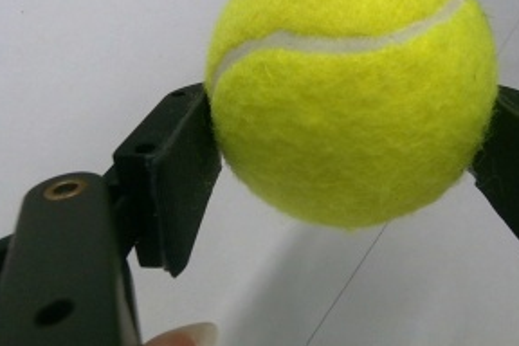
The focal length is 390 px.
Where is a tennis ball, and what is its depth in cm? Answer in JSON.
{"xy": [352, 76], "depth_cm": 5.9}
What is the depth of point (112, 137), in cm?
19.8
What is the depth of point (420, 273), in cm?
18.1
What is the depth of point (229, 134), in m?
0.071
